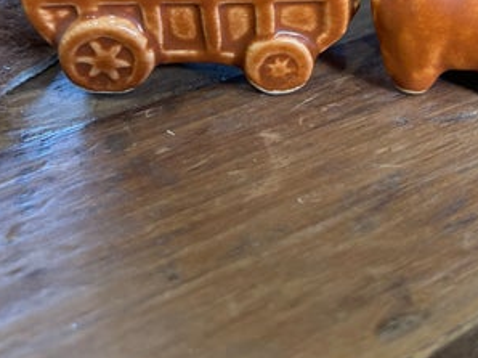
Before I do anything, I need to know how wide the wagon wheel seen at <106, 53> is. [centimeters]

About 2.1 cm.

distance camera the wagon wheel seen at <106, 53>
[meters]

Its depth is about 0.269 m.

